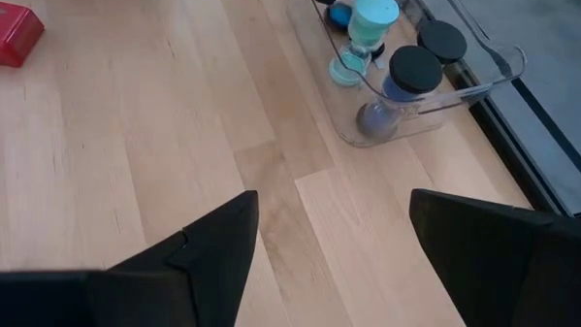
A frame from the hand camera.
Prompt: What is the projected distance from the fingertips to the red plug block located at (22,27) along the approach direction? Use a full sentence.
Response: Moving straight along its axis, the tool tip reaches the level of the red plug block located at (22,27) after 23.3 centimeters.

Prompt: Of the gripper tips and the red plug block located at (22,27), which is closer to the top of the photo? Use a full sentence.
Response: The red plug block located at (22,27) is closer to the top edge than the gripper tips.

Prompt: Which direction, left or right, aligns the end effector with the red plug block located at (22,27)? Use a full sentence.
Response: Relative to the gripper, the red plug block located at (22,27) is on the left.

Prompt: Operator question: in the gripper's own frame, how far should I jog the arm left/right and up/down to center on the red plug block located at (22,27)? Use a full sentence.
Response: In the end effector's frame, pointing the fingers straight at the red plug block located at (22,27) calls for a shift of 29.0 centimeters to the left and 6.1 centimeters up.

